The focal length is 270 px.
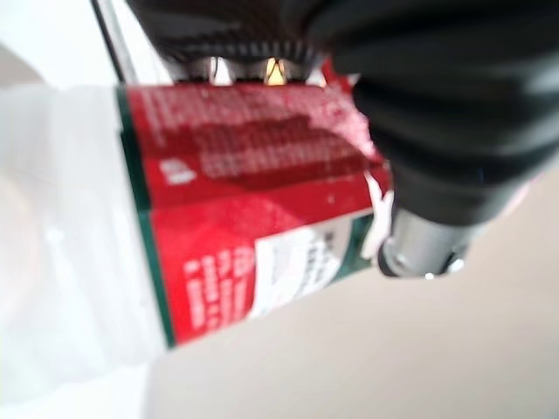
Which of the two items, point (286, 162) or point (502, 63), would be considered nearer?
point (502, 63)

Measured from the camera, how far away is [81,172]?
6.2 cm

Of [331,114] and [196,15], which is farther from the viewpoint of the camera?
[331,114]

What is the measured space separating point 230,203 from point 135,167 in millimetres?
25

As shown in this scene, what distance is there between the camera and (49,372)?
7.0cm

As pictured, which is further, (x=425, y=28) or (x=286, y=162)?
(x=286, y=162)

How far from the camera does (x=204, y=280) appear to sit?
0.079 meters

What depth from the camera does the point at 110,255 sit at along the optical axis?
62 millimetres

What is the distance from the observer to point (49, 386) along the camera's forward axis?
7.2 cm

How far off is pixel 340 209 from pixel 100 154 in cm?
6.9

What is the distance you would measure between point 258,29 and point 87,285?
77 millimetres

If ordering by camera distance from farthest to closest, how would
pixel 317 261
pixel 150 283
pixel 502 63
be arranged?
pixel 317 261 > pixel 150 283 > pixel 502 63

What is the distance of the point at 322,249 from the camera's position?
9.4cm

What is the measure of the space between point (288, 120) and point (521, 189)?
0.226ft

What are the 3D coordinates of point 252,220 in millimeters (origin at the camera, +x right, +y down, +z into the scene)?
(-10, -1, 82)

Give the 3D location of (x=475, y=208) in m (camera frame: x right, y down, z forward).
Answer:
(0.044, -0.004, 0.064)

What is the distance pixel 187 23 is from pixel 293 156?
0.151 feet

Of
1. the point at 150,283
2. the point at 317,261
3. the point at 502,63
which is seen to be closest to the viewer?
the point at 502,63

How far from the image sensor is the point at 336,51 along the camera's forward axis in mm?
61

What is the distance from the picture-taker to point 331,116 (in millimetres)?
101

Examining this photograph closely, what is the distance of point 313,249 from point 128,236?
54 mm

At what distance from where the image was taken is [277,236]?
8.5cm

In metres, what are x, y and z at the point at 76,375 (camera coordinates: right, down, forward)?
(-0.058, 0.042, 0.075)
